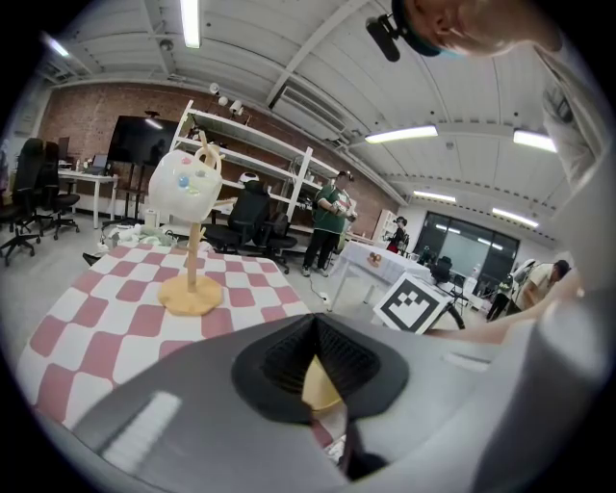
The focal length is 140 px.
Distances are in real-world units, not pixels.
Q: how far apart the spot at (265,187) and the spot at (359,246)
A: around 133.0 cm
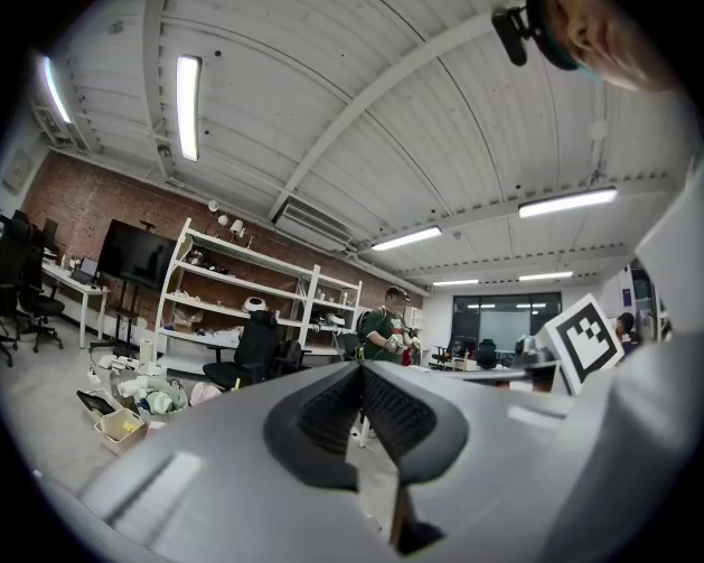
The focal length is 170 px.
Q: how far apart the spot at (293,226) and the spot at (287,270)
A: around 74.3 cm
